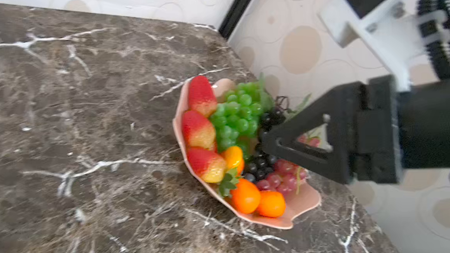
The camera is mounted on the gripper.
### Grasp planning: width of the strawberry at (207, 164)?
3.3 centimeters

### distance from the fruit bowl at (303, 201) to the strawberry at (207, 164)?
16.9 centimeters

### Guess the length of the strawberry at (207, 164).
4.9 centimeters

